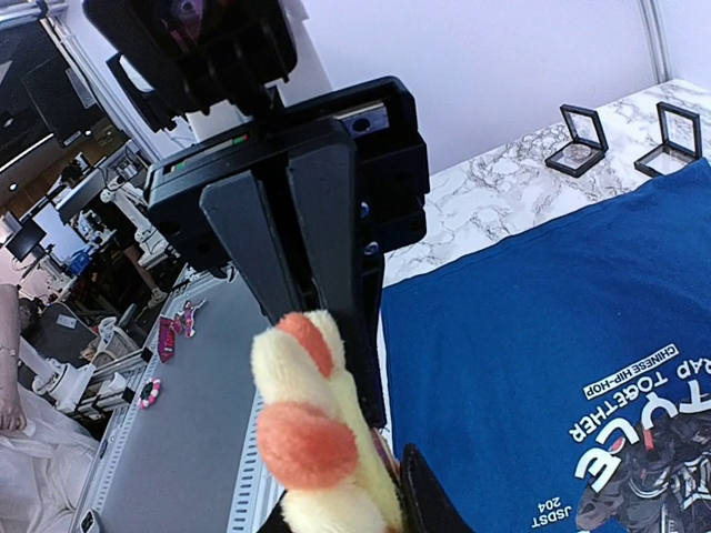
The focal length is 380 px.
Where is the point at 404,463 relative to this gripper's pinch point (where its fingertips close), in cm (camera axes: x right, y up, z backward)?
(1.0, 0.7, 1.4)

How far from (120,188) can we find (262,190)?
4.540ft

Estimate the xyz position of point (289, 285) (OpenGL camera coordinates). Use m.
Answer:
(-0.017, -0.005, -0.095)

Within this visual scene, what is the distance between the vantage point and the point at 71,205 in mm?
778

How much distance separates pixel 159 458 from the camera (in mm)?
494

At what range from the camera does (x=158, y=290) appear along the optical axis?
353.2 centimetres

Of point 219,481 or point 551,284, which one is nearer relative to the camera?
point 551,284

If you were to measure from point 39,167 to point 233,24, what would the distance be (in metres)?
5.153

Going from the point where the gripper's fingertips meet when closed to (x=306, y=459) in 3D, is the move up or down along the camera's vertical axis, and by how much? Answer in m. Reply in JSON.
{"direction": "up", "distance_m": 0.027}

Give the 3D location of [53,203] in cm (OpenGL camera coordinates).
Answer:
(-322.0, 65.3, -310.4)

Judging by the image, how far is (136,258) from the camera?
10.970 feet

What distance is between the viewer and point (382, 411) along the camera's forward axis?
91 millimetres

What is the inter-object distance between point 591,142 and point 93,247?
13.526 ft

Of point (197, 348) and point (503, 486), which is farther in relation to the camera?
point (197, 348)

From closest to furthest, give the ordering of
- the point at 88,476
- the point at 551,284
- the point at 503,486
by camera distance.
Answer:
1. the point at 503,486
2. the point at 551,284
3. the point at 88,476

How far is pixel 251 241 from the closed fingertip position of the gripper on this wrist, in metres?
0.066

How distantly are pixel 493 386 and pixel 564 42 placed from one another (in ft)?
1.995

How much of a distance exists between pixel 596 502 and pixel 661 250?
260mm

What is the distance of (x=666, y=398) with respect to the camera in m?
0.217

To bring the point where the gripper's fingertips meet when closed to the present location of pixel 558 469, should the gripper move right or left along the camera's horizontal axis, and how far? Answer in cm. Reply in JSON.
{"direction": "right", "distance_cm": 15.3}

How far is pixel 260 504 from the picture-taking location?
0.356m

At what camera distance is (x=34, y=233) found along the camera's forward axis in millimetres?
2651

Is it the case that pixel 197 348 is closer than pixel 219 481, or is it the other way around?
pixel 219 481

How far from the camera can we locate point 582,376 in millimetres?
276

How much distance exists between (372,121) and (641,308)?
318 mm

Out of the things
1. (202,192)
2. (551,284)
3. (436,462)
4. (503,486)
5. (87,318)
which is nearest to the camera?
(202,192)

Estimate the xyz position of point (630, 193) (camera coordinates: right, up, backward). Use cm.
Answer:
(33.7, 8.8, -37.7)
